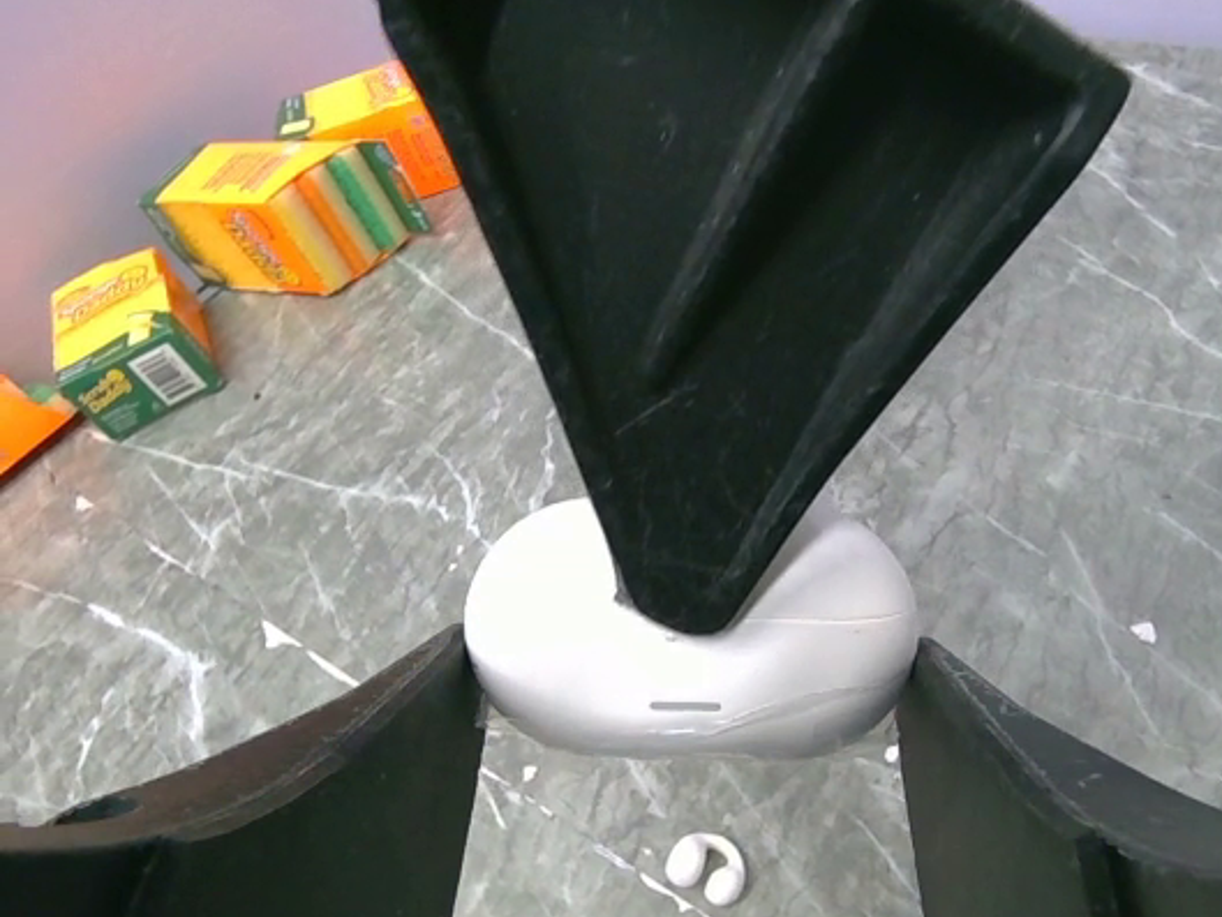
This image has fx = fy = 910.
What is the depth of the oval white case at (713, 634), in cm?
13.1
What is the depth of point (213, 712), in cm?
41.0
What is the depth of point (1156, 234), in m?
0.473
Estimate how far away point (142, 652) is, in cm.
44.1
